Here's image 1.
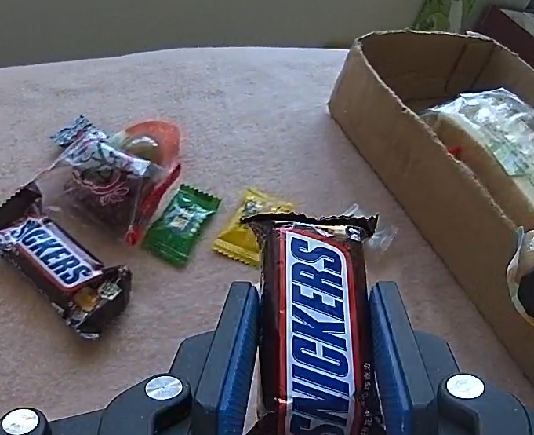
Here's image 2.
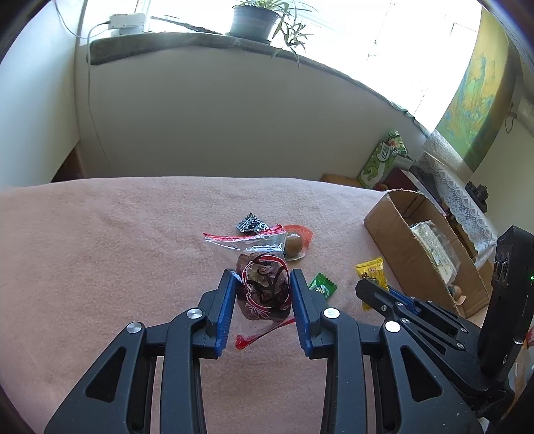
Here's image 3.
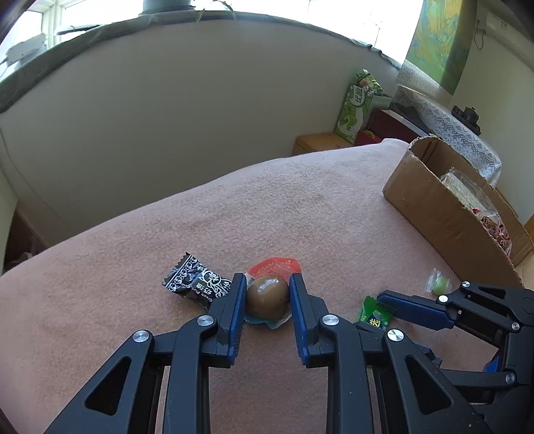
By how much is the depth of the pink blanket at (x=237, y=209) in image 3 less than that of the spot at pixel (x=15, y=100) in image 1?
109 millimeters
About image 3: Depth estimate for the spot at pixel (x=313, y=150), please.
736 millimeters
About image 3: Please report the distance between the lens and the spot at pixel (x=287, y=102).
629 millimeters
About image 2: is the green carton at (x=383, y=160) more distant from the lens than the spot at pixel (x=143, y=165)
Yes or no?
Yes
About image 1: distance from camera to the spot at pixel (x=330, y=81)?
362 millimeters
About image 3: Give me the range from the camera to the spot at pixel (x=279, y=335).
112 millimeters
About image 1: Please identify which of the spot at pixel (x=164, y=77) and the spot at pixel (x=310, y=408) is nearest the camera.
The spot at pixel (x=310, y=408)
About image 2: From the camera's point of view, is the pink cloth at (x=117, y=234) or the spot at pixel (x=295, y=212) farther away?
The spot at pixel (x=295, y=212)
